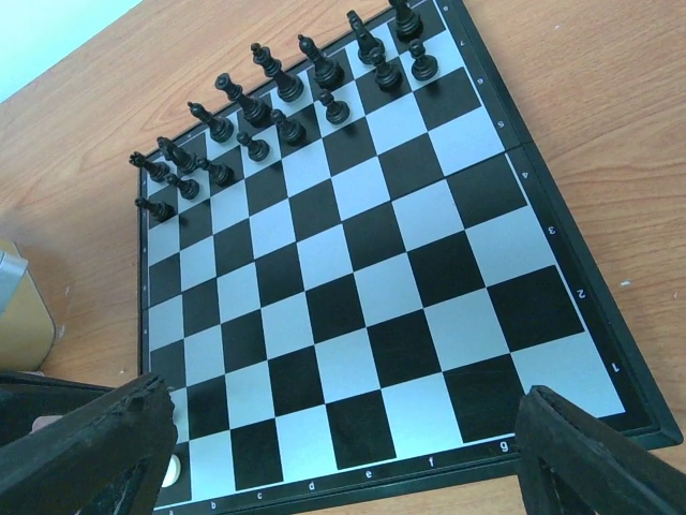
The distance from the camera to pixel x=163, y=246 exceeds that to pixel x=345, y=359 by 9.4 cm.
The depth of pixel x=536, y=65 is 23.7 cm.
From where the picture was taken, pixel x=23, y=304 is about 36.6 cm away.
The actual distance between pixel x=536, y=65 and pixel x=345, y=359 is close to 19.6 cm.
